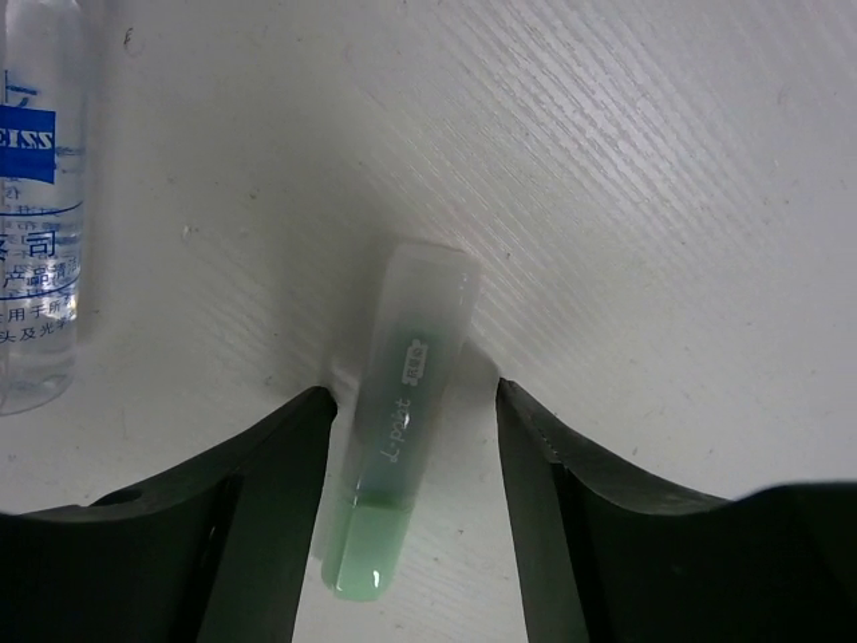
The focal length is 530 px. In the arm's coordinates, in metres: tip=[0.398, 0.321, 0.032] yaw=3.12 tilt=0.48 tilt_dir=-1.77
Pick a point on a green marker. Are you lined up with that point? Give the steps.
Green marker: at (399, 442)
Spot straight below the gripper: (412, 393)
Error right in the picture ~ -0.004 m
Error up in the picture ~ -0.011 m
Picture right, in the arm's axes = (cos(yaw), sin(yaw)) = (cos(3.12), sin(3.12)) = (-1.000, 0.022)
Picture up, in the arm's axes = (-sin(yaw), cos(yaw)) = (-0.022, -1.000)
Move = error right * picture right + error up * picture up = -0.004 * (-1.000, 0.022) + (-0.011) * (-0.022, -1.000) = (0.004, 0.011) m
Goal = tip + move = (0.398, 0.321) + (0.004, 0.011) = (0.402, 0.332) m
Length of the move = sqrt(0.004**2 + 0.011**2) = 0.012 m
Lined up (within 0.02 m)? 0.012 < 0.02, so yes
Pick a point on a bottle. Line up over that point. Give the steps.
Bottle: at (34, 268)
Spot straight below the gripper: (412, 393)
Error right in the picture ~ -0.076 m
Error up in the picture ~ 0.046 m
Picture right, in the arm's axes = (cos(yaw), sin(yaw)) = (cos(3.12), sin(3.12)) = (-1.000, 0.022)
Picture up, in the arm's axes = (-sin(yaw), cos(yaw)) = (-0.022, -1.000)
Move = error right * picture right + error up * picture up = -0.076 * (-1.000, 0.022) + 0.046 * (-0.022, -1.000) = (0.075, -0.048) m
Goal = tip + move = (0.398, 0.321) + (0.075, -0.048) = (0.473, 0.273) m
Length of the move = sqrt(0.075**2 + (-0.048)**2) = 0.089 m
Lined up already (within 0.02 m)? 0.089 >= 0.02, so no
